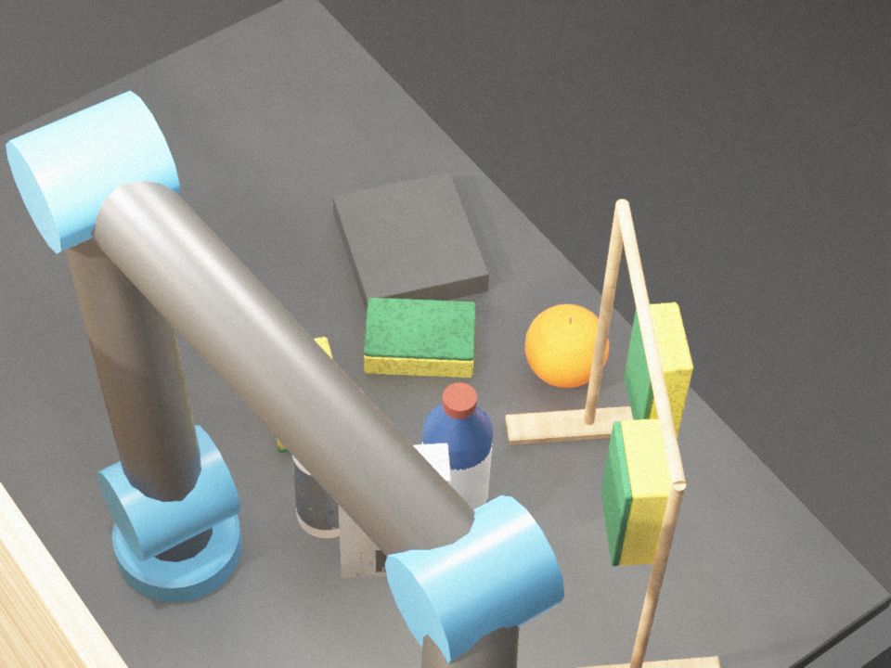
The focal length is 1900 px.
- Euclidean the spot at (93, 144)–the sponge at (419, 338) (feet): 2
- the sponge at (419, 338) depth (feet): 6
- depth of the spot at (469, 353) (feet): 6
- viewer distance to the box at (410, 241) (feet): 6
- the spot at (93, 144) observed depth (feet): 4
